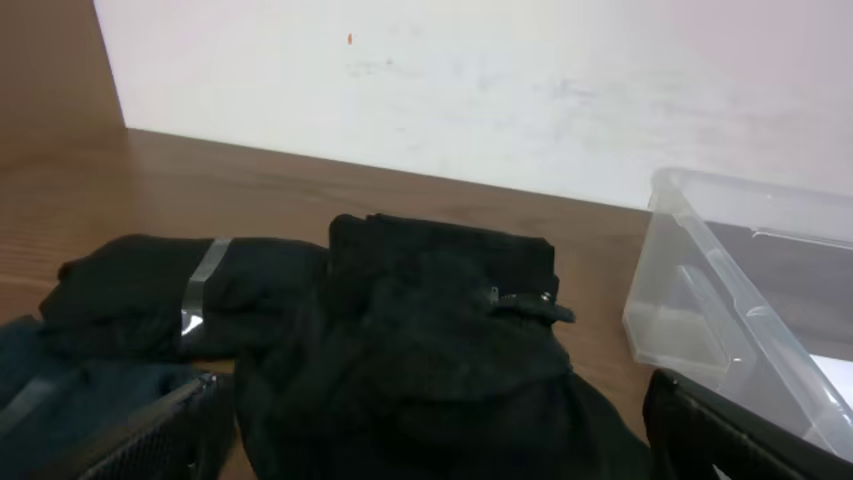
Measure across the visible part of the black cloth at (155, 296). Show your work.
Physical size ≈ 15.5 cm
Edges: (51, 294), (299, 301)
Size in the image = √((299 − 51)² + (301 − 294)²) = 248 px
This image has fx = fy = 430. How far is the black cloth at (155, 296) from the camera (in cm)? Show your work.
Depth = focal length × physical size / size in the image = 430 × 15.5 / 248 = 26.9 cm
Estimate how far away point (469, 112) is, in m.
0.57
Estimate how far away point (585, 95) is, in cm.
54.1
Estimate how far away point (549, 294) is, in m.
0.35
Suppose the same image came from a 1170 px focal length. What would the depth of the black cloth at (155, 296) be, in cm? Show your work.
Depth = focal length × physical size / size in the image = 1170 × 15.5 / 248 = 73.1 cm
